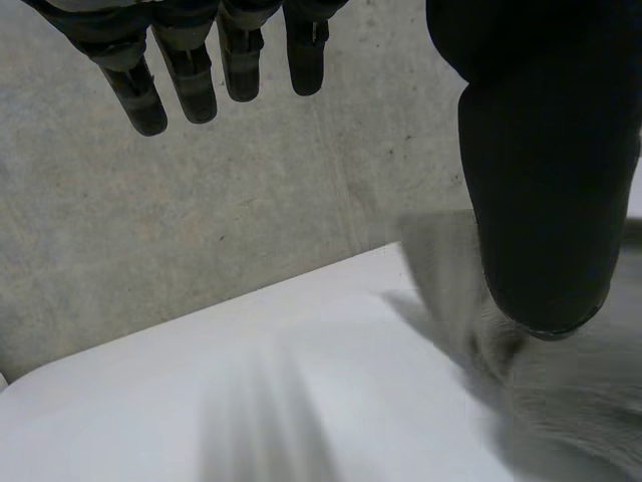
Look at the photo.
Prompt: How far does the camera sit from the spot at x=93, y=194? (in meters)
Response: The camera is 0.557 meters from the spot at x=93, y=194.

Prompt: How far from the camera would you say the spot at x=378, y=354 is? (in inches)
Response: Somewhere near 15.3 inches.

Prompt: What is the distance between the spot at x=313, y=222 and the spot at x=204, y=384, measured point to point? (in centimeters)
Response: 32.0 centimeters or so.

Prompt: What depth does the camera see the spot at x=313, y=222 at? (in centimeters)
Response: Roughly 65.4 centimeters from the viewpoint.

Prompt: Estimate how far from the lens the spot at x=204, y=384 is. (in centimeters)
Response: The camera is 41.9 centimeters from the spot at x=204, y=384.

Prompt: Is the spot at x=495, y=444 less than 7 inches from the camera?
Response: no

